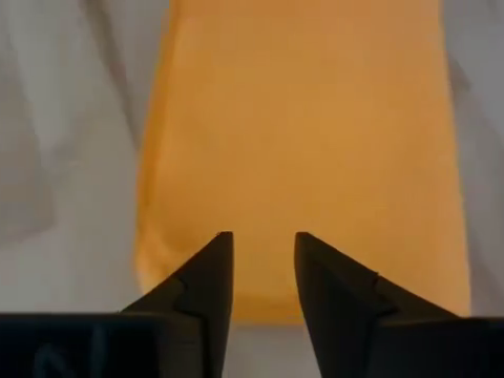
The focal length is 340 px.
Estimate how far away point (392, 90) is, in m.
0.188
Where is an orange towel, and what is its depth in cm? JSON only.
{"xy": [300, 143], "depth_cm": 17.7}
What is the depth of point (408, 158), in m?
0.178
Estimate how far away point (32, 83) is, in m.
0.183
